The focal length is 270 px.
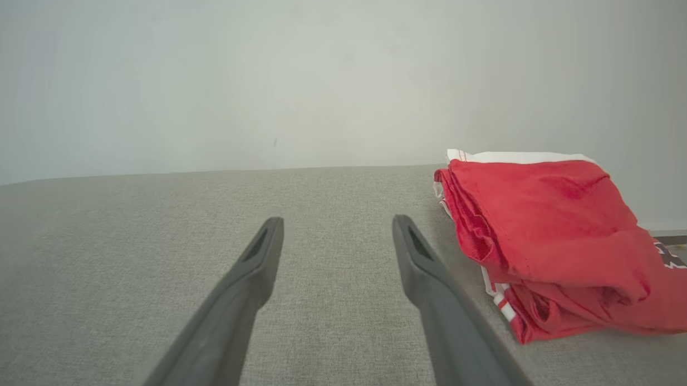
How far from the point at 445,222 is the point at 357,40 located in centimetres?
40.3

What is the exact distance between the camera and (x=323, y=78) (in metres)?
0.56

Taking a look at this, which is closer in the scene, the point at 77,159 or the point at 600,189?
the point at 600,189

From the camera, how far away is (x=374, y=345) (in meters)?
0.18

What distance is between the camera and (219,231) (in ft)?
0.96

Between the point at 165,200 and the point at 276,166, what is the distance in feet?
0.99

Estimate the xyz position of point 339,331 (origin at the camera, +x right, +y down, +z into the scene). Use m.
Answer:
(-0.003, 0.102, 0.191)

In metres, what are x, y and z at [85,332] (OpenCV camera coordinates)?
(-0.200, 0.107, 0.195)

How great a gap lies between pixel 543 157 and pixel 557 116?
44.5 centimetres

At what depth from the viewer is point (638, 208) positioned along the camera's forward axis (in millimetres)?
679

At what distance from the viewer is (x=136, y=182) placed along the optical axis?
0.43 meters

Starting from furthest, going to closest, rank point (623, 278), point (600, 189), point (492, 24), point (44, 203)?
point (492, 24), point (44, 203), point (600, 189), point (623, 278)

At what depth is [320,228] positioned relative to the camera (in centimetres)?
29.2

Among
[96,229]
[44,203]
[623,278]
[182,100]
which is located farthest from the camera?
[182,100]

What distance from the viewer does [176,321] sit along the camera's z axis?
0.657 feet

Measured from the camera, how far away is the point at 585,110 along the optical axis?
1.899 feet

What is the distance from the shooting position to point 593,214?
22.2 centimetres

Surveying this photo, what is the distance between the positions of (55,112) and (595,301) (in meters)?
0.94

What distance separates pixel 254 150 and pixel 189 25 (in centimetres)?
25.3

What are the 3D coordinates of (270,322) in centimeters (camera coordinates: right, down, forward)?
(-5.6, 9.8, 19.8)

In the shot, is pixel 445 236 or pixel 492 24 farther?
pixel 492 24

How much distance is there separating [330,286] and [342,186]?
18.5 centimetres

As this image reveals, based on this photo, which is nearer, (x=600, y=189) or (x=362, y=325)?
(x=362, y=325)
